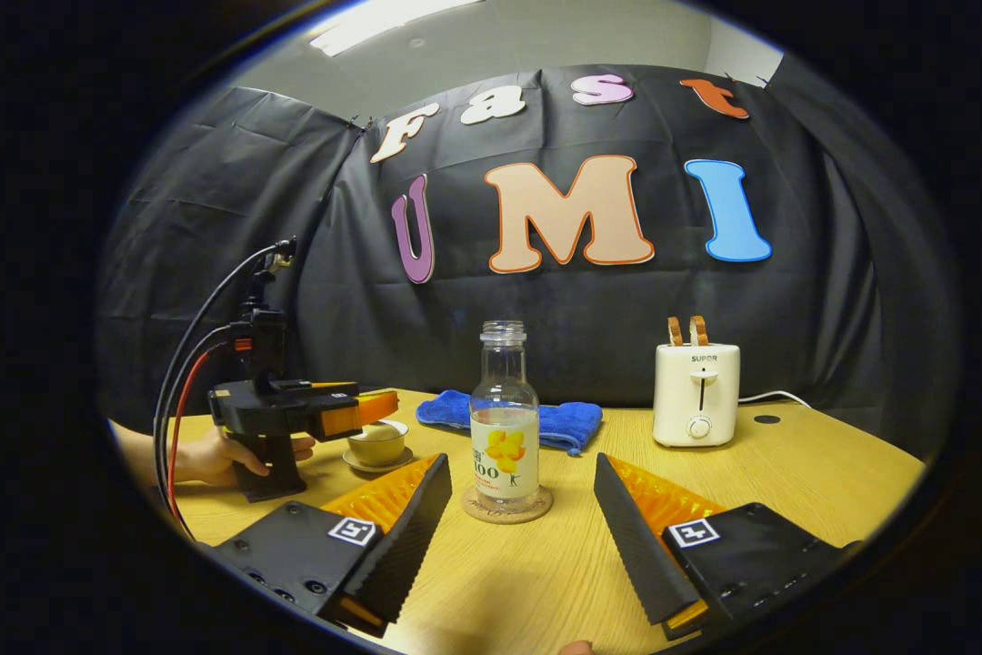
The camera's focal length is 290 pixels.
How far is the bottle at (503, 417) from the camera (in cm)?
26.4
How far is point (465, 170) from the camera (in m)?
0.733
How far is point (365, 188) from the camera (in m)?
0.828
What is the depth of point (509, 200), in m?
0.684
